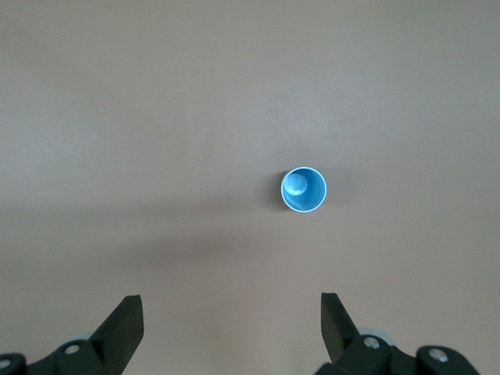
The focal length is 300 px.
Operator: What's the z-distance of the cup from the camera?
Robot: The depth is 626 millimetres.
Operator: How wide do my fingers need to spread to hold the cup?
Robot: About 96 millimetres across.
